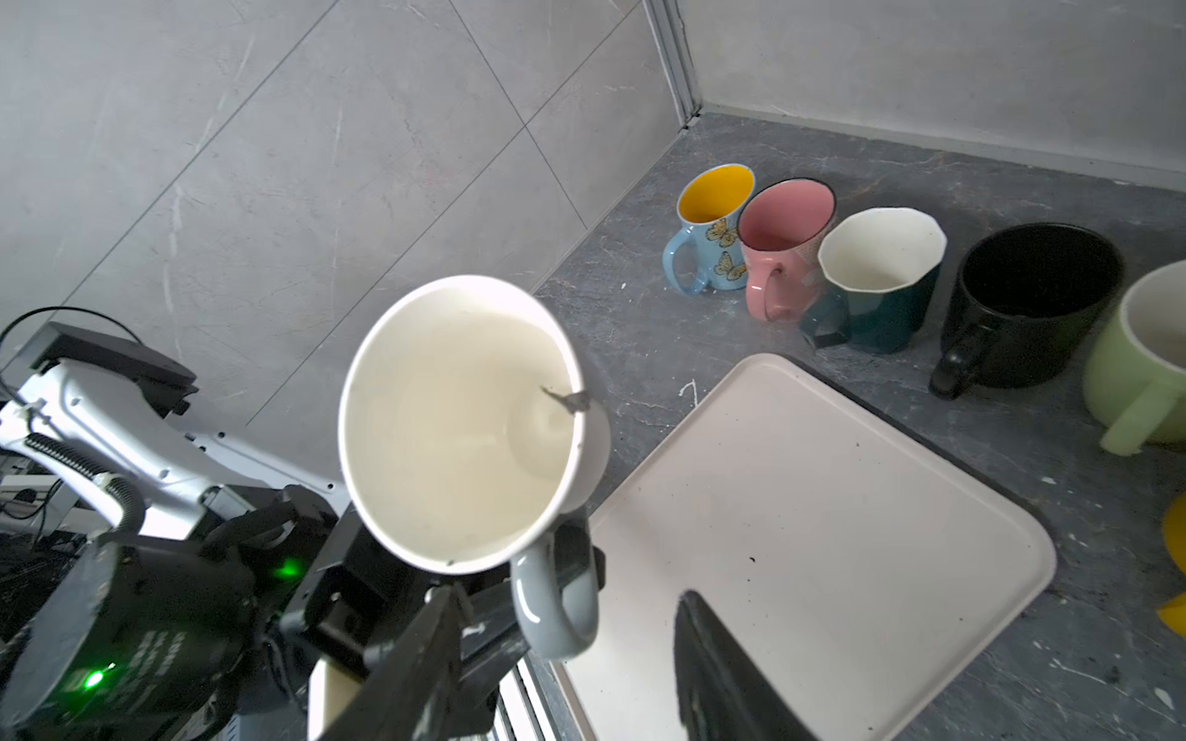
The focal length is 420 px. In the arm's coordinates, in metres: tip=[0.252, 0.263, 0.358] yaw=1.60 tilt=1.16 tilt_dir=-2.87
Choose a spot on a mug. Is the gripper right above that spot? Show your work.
Mug: at (1039, 273)
Spot straight below the gripper: (762, 670)
Gap right in the image: about 0.274 m
Gap up in the image: about 0.230 m
Image right, in the arm's axes = (cos(yaw), sin(yaw)) = (cos(1.60), sin(1.60)) = (-0.029, 1.000)
Image up, in the arm's axes = (-sin(yaw), cos(yaw)) = (-1.000, -0.029)
Move = gap right * image right + gap up * image up = 0.274 * (-0.029, 1.000) + 0.230 * (-1.000, -0.029) = (-0.238, 0.267) m
Target = tip + move = (0.252, 0.263) + (-0.238, 0.267) = (0.014, 0.530) m
Length of the move = sqrt((-0.238)^2 + 0.267^2) = 0.358 m
Lined up (within 0.02 m)? 0.358 >= 0.02, so no
